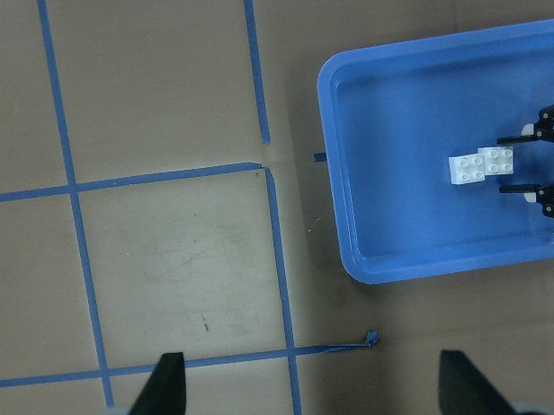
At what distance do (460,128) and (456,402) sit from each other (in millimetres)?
423

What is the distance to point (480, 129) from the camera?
0.49 m

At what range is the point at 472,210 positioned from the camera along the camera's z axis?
19.73 inches

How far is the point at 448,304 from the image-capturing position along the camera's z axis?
517mm

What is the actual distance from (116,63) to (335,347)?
43.9 centimetres

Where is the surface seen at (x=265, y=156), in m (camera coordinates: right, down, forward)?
(-0.014, -0.062, 0.503)

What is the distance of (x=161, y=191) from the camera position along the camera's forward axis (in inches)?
20.14

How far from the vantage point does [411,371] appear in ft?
1.73

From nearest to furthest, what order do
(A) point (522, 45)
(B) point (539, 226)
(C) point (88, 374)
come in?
(A) point (522, 45)
(B) point (539, 226)
(C) point (88, 374)

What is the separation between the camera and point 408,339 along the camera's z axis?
0.52m

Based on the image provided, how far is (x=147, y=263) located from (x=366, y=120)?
321 mm

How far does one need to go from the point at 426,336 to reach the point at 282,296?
188mm

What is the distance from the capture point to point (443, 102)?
1.598 feet

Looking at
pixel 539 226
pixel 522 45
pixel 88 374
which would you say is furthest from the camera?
pixel 88 374

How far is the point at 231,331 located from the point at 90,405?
21.2 centimetres

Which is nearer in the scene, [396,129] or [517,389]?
[396,129]

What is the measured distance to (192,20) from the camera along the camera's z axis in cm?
48.7

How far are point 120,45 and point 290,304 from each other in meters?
0.37

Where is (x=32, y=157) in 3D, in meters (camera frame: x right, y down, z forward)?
(-0.298, -0.061, 0.511)

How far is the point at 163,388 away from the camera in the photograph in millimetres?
121

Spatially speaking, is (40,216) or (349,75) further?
(40,216)

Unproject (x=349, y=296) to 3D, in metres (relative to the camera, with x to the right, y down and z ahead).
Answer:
(0.091, 0.112, 0.520)
